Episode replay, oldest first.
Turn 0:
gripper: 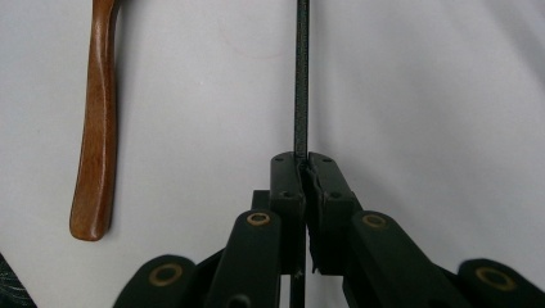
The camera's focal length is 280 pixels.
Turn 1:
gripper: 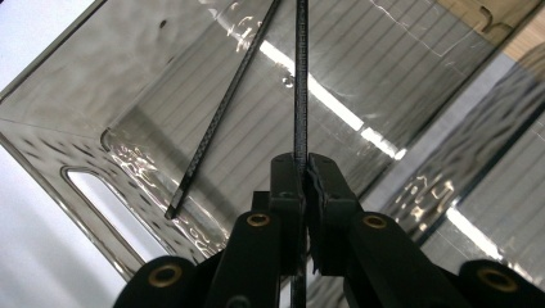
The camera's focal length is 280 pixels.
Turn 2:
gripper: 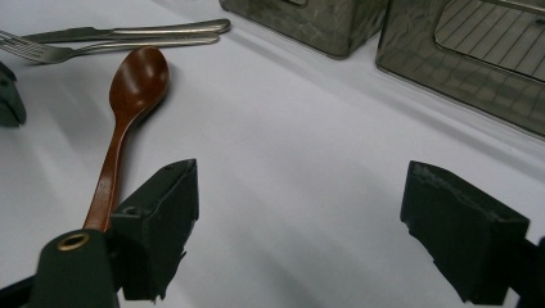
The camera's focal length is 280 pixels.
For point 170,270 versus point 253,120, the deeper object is point 253,120.
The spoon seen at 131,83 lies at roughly 193 millimeters from the camera.
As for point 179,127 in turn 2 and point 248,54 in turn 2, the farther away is point 248,54 in turn 2.
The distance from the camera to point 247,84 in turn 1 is 201 millimeters.
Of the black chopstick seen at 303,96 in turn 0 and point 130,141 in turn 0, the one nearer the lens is the black chopstick seen at 303,96 in turn 0.
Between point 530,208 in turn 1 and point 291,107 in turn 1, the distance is 165 millimeters.
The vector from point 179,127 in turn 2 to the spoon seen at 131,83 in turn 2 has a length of 48 millimeters.
